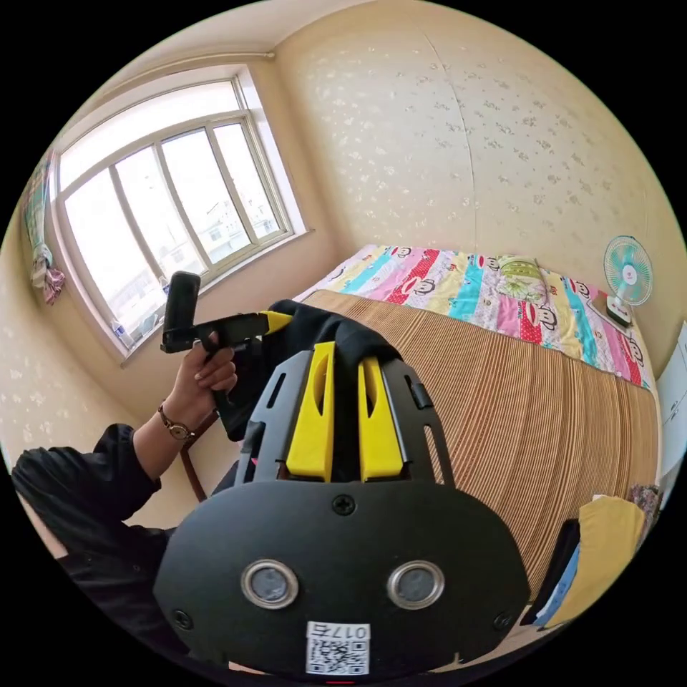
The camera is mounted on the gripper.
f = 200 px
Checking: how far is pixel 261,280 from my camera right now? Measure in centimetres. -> About 134.3 cm
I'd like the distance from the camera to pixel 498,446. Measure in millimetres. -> About 365 mm
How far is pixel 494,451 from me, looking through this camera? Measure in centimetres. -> About 36.1 cm
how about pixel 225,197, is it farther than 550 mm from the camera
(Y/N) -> Y
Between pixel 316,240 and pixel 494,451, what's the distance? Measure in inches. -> About 68.8 in
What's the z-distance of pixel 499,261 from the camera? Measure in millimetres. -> About 831 mm
